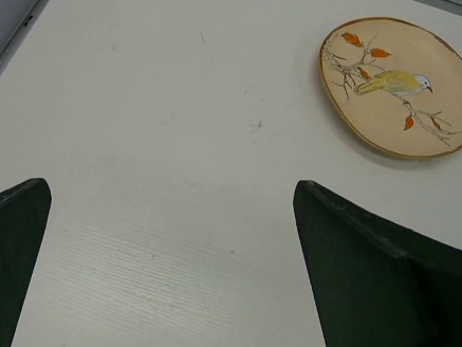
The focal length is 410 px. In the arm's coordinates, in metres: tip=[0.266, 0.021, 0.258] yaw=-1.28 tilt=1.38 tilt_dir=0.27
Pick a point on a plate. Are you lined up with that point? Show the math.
Plate: pixel (396, 81)
Spot straight below the gripper: (146, 290)
Gap right in the picture ≈ 0.289 m
Gap up in the picture ≈ 0.242 m
Picture right, in the arm's axes = (cos(yaw), sin(yaw)) = (cos(-1.28), sin(-1.28)) = (0.287, -0.958)
Picture up, in the arm's axes = (-sin(yaw), cos(yaw)) = (0.958, 0.287)
Move = gap right × picture right + gap up × picture up = 0.289 × (0.287, -0.958) + 0.242 × (0.958, 0.287) = (0.315, -0.207) m
Target = tip + move = (0.266, 0.021) + (0.315, -0.207) = (0.581, -0.186) m
Distance to move = √(0.315² + (-0.207)²) = 0.377 m
Lined up (within 0.02 m)? 0.377 ≥ 0.02, so no
